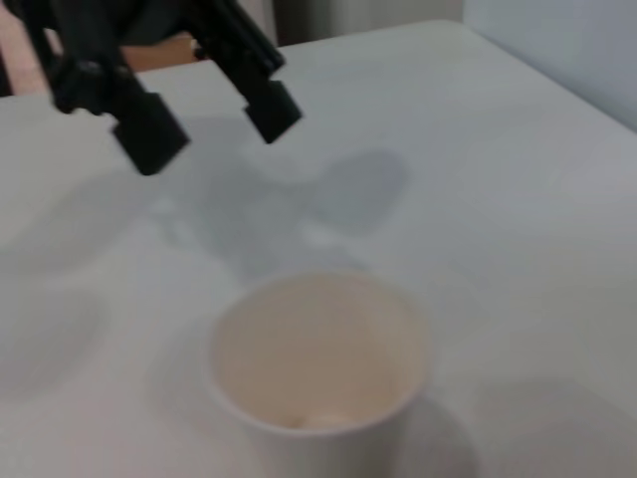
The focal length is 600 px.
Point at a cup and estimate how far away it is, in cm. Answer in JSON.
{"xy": [315, 360], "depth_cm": 25.0}
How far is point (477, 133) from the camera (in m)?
0.477
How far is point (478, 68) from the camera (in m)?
0.576
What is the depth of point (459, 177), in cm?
43.0
